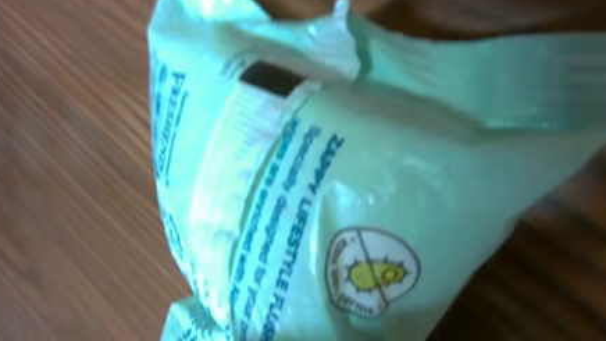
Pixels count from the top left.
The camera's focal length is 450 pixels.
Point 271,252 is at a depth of 6.6 centimeters.
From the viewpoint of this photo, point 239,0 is 9.8 centimeters away.
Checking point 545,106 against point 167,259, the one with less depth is point 545,106.
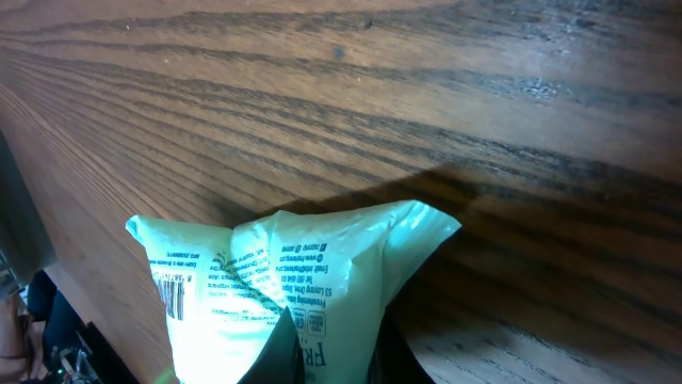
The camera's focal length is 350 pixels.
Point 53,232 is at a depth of 40.2 centimeters.
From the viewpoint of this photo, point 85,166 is 23.7 centimeters away.
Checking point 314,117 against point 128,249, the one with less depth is point 314,117.
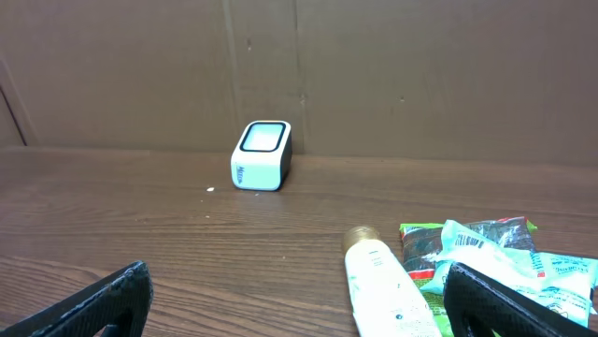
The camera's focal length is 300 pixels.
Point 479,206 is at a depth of 44.2 centimeters.
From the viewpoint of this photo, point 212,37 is 62.2 centimeters away.
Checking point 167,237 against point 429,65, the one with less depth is point 167,237.
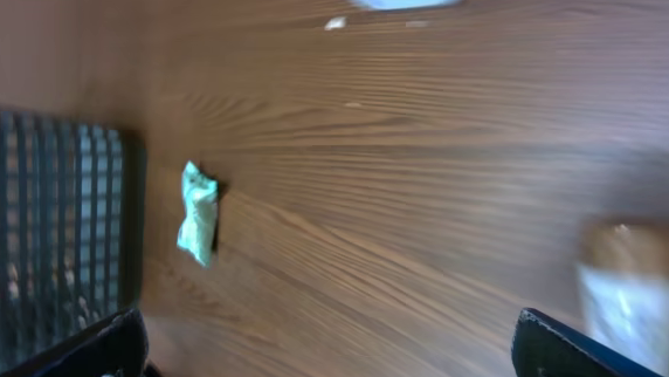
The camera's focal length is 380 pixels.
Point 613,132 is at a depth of 24.8 centimeters.
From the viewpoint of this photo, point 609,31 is 24.8 centimeters away.
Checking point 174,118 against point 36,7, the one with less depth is point 174,118.
